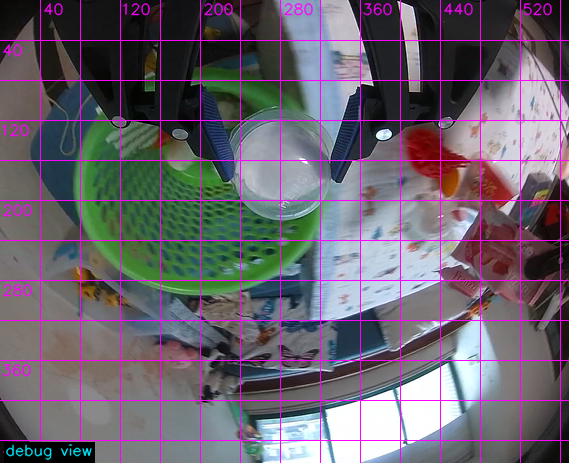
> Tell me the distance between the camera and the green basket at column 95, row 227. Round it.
17 cm
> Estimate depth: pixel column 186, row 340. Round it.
87 cm
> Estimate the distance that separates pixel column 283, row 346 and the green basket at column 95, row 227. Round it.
109 cm
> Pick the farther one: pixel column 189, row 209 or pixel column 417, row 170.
pixel column 189, row 209
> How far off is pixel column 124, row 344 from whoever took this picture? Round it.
65 cm
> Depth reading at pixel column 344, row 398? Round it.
142 cm
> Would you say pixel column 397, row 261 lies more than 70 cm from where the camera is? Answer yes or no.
no
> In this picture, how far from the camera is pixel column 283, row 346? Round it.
105 cm
